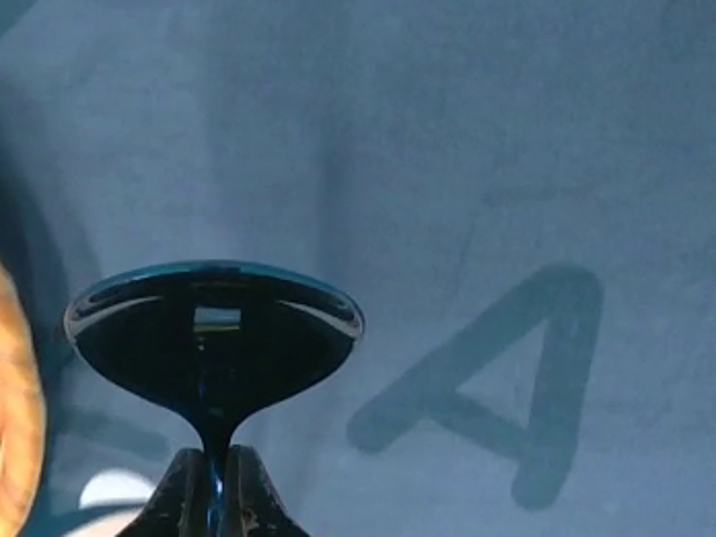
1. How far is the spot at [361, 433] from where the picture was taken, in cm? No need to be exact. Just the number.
18
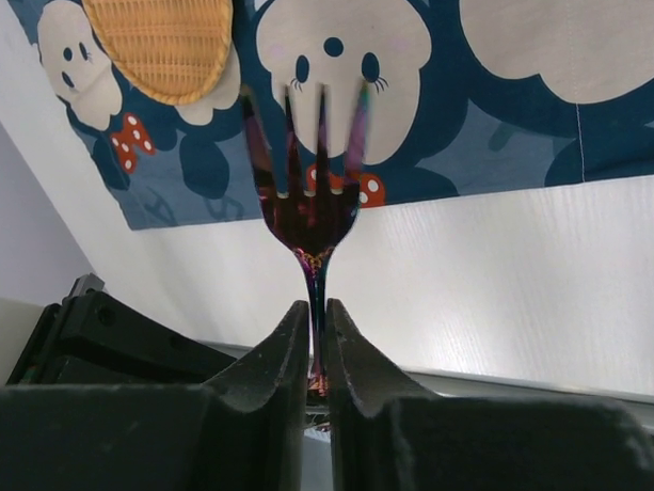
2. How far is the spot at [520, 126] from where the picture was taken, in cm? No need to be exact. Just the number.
25
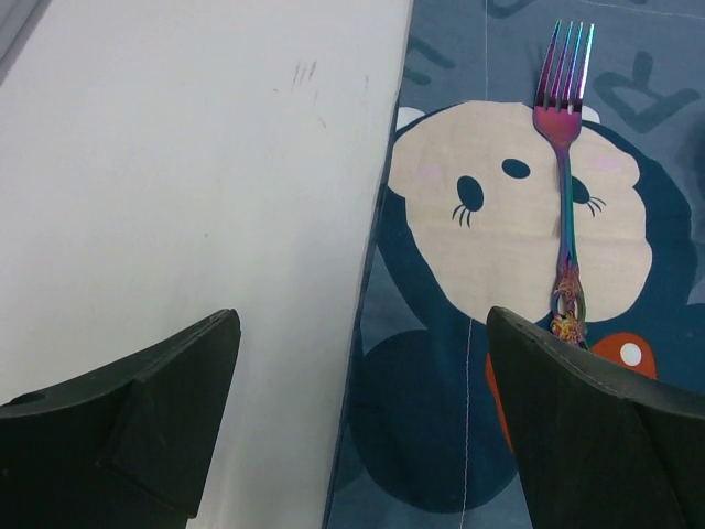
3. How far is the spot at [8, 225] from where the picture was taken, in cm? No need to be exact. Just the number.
20
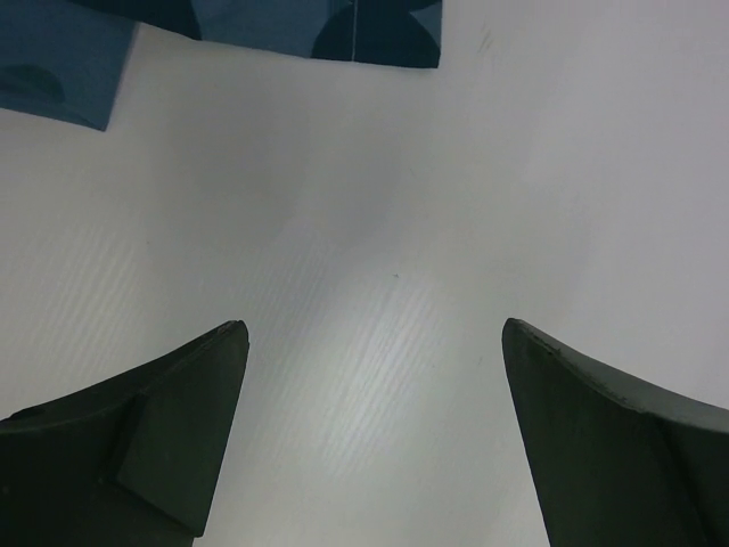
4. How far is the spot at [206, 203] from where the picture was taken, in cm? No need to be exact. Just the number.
23
